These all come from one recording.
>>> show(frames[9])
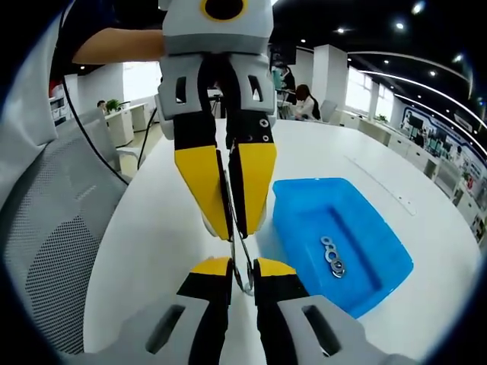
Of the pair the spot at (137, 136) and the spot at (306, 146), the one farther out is the spot at (137, 136).
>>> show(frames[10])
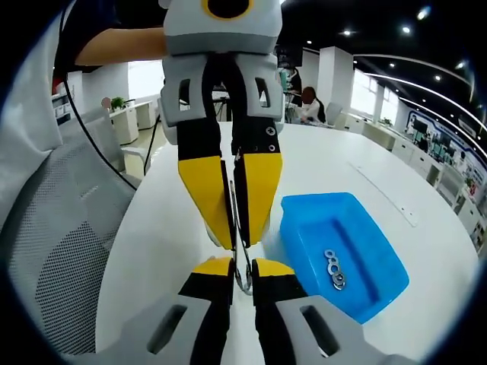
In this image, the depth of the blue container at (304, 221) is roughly 220 millimetres.
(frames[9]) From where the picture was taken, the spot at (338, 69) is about 2804 millimetres away.
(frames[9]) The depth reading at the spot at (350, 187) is 193 millimetres.
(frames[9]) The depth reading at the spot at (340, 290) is 120 millimetres.
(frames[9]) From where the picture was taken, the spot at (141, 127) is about 3272 millimetres away.
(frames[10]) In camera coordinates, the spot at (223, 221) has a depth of 74 millimetres.
